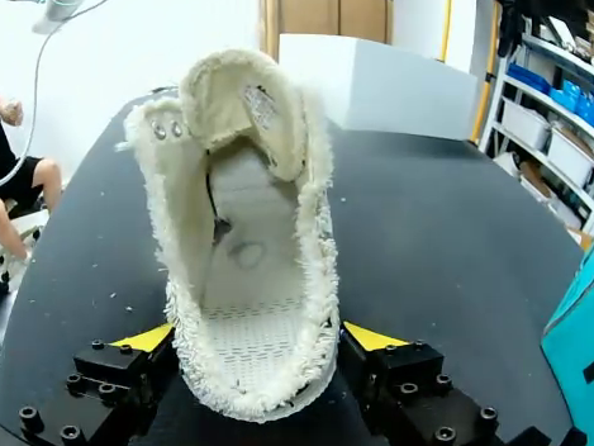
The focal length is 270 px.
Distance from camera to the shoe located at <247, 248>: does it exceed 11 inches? Nope
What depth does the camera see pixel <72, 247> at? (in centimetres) 15.5 centimetres
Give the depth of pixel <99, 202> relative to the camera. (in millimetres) 202 millimetres
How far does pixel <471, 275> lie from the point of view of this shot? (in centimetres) 17.7 centimetres
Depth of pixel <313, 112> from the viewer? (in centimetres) 11.7 centimetres
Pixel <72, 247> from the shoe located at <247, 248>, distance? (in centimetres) 14.6 centimetres
